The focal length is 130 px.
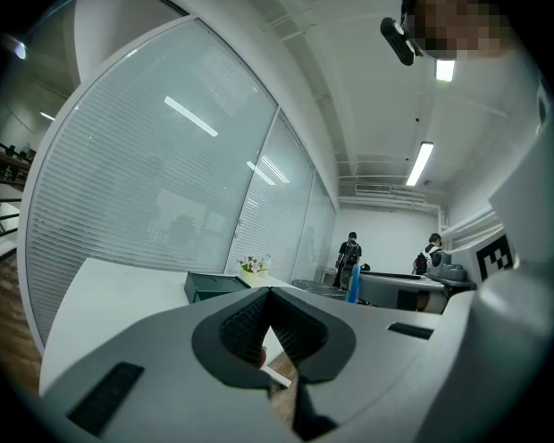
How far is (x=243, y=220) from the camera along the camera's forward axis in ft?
3.179

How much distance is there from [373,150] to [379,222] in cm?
205.1

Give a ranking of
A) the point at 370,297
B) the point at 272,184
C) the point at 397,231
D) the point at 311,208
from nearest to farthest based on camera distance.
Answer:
the point at 370,297, the point at 272,184, the point at 311,208, the point at 397,231

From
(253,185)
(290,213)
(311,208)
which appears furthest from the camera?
(311,208)

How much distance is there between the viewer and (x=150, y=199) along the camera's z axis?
477mm

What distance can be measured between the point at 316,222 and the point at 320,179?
0.788 m

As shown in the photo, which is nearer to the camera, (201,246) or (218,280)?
(218,280)

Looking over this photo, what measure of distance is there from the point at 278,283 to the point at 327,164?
96.67 inches

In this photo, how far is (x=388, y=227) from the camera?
3.243 m

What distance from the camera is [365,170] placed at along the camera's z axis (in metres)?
3.110

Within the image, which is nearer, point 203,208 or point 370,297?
point 370,297

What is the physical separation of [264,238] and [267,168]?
0.614m

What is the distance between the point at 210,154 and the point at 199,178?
0.532 ft

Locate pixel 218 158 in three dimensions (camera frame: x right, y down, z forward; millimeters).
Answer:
(-356, -386, 739)

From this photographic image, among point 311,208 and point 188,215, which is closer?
point 188,215

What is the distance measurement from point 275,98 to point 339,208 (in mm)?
3661

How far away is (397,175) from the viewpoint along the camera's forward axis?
107.24 inches

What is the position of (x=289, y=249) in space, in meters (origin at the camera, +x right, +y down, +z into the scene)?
(0.159, 0.346, 1.628)

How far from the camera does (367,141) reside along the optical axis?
2.304m

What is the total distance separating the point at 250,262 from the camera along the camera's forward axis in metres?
0.840

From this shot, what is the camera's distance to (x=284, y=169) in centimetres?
133.6

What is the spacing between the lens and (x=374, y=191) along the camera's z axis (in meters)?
3.039

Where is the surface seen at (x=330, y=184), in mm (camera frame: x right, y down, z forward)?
(1177, -820, 2817)
